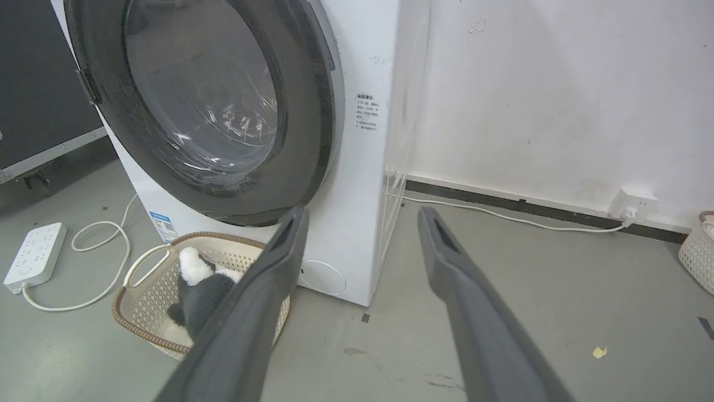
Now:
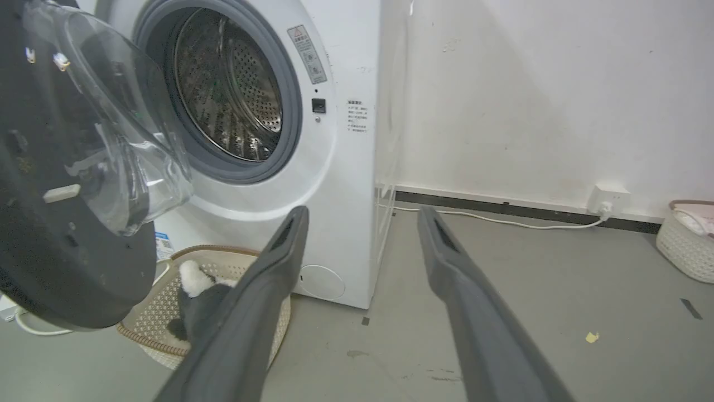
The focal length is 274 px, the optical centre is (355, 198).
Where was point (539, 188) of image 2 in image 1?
[559, 188]
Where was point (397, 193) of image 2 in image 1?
[408, 182]
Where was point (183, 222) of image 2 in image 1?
[184, 206]
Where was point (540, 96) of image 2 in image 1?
[573, 88]
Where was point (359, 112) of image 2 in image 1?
[369, 108]
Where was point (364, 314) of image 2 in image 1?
[364, 310]
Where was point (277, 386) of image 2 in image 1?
[273, 379]
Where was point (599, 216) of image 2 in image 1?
[621, 222]
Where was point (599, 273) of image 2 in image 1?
[614, 283]
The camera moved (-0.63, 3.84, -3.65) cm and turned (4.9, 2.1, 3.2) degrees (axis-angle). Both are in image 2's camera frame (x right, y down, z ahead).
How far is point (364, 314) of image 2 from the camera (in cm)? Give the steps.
Match in image 1: (364, 310)
Lens distortion: small
With the camera's turn undone = (364, 310) rotated by (-4.9, -2.1, -3.2) degrees = (361, 338)
Parallax in y = 338 - 314 = 24 px
Pixels from centre = 338 - 198 = 140 px
Depth = (focal length · move down - pixels from centre · move ahead) / parallax = (274 · 3.84 - 140 · (-3.65)) / 24 = (1052.16 - (-511)) / 24 = 1563.16 / 24 = 65.1 cm
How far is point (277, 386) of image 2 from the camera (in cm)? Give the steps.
Match in image 1: (273, 379)
Lens distortion: small
With the camera's turn undone = (273, 379) rotated by (-4.9, -2.1, -3.2) degrees = (268, 422)
Parallax in y = 422 - 386 = 36 px
Pixels from centre = 422 - 198 = 224 px
Depth = (focal length · move down - pixels from centre · move ahead) / parallax = (274 · 3.84 - 224 · (-3.65)) / 36 = (1052.16 - (-817.6)) / 36 = 1869.76 / 36 = 51.9 cm
